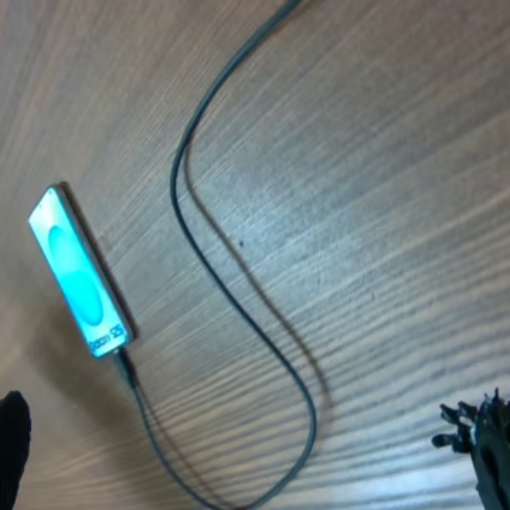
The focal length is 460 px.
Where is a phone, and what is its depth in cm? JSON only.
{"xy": [72, 259], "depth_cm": 38.3}
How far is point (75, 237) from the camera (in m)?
0.37
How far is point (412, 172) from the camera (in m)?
0.20
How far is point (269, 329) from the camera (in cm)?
28.0
